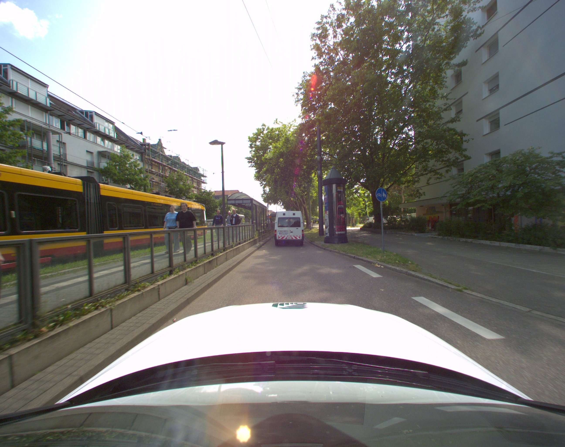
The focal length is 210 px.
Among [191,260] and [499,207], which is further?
[499,207]

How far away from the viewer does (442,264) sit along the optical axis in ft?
22.1

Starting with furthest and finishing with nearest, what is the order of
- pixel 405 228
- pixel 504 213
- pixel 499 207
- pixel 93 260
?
1. pixel 405 228
2. pixel 499 207
3. pixel 504 213
4. pixel 93 260

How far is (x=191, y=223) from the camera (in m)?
7.70

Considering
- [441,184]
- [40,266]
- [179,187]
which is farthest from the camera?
[179,187]

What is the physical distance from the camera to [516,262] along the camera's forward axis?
20.9 ft

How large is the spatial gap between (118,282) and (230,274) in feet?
11.4

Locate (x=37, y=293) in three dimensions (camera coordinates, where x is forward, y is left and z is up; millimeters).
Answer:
(2136, 2519, -709)

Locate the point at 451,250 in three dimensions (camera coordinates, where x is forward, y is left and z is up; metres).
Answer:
(9.02, -7.04, -1.18)

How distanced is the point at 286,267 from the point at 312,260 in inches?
55.0

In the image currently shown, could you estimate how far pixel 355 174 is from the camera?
15.9m

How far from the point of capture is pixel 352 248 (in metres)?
10.7

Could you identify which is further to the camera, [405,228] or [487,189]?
[405,228]

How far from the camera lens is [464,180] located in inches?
384

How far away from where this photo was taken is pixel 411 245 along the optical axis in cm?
1096

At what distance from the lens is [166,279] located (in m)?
4.14

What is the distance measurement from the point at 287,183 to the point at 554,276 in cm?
2311

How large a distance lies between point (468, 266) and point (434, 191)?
780 inches

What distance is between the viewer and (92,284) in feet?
9.19

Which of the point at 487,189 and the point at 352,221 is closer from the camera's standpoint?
the point at 487,189

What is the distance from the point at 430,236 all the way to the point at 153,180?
157 ft

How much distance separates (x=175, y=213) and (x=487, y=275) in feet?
31.7

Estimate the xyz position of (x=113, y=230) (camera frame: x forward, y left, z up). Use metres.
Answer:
(9.94, 8.12, -0.38)
